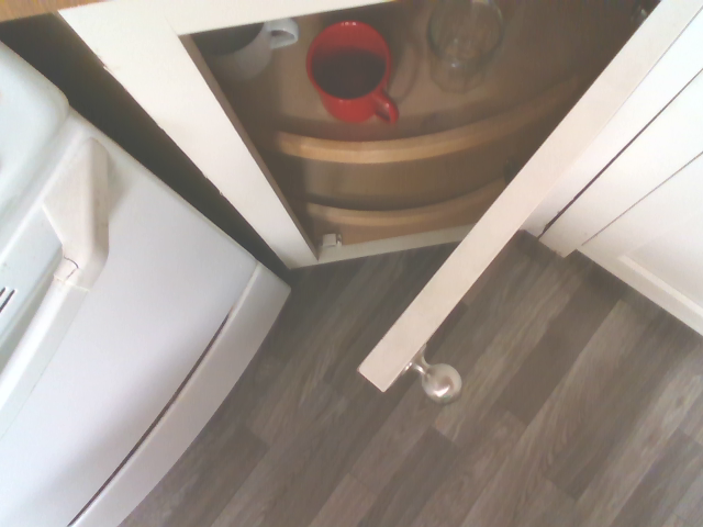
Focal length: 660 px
1. What's the depth to point 326,417 in centimeters?
115.5
2. How far from the camera would you say point 459,236 is in centimeters?
115.2
3. Depth estimate for point 468,64, please. Measure in centimeters.
75.0
4. Is distance camera to point 490,473 smaller than 200 cm?
Yes.
